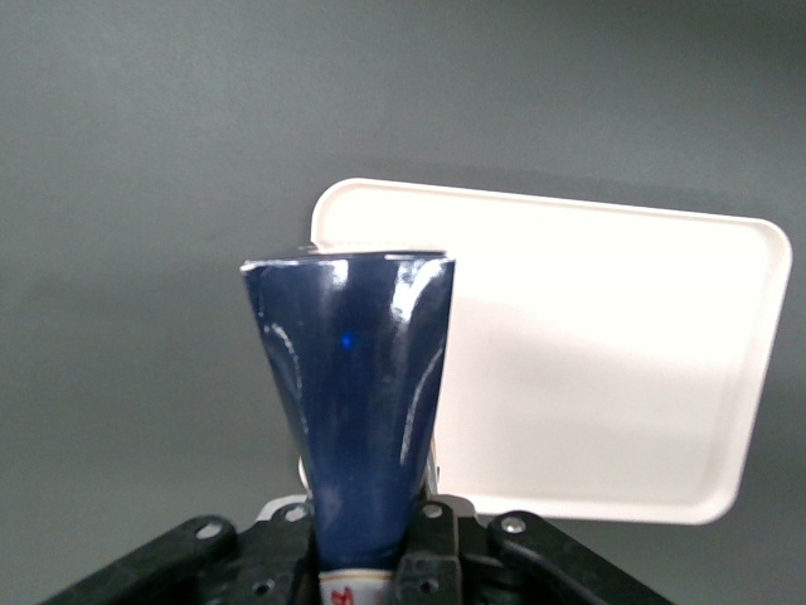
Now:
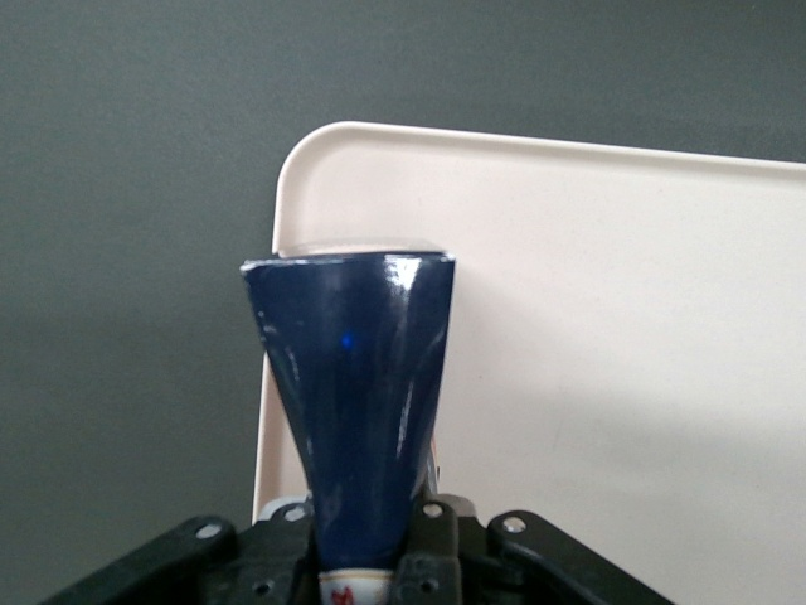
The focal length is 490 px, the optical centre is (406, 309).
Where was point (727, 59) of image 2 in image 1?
[596, 141]
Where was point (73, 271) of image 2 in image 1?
[166, 278]
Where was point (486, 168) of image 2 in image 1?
[446, 209]
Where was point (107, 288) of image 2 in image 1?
[191, 288]
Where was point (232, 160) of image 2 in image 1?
[276, 202]
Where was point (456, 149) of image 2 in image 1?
[426, 197]
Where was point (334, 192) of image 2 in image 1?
[346, 224]
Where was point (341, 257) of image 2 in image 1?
moved
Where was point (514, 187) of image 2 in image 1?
[463, 221]
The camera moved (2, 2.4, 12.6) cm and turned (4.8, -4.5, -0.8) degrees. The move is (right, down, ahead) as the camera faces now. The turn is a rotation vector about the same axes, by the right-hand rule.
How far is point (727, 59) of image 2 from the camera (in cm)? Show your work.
In image 1: (596, 141)
Lens distortion: small
Corrected for the turn = (596, 141) rotated by (-4.8, 4.5, 0.8) degrees = (638, 184)
Shift in y = 184 - 59 = 125 px
Pixels from centre = 184 - 309 = -125 px
Depth = (focal length · move down - pixels from centre · move ahead) / shift = (490 · 2.4 - (-125) · 12.6) / 125 = (1176 - (-1575)) / 125 = 2751 / 125 = 22.0 cm
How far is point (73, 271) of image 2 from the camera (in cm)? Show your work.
In image 1: (166, 278)
Lens distortion: small
Corrected for the turn = (166, 278) rotated by (-4.8, 4.5, 0.8) degrees = (213, 317)
Shift in x = 213 - 73 = 140 px
Pixels from centre = 213 - 406 = -193 px
Depth = (focal length · move right - pixels from centre · move ahead) / shift = (490 · 2 - (-193) · 12.6) / 140 = (980 - (-2431.8)) / 140 = 3411.8 / 140 = 24.4 cm
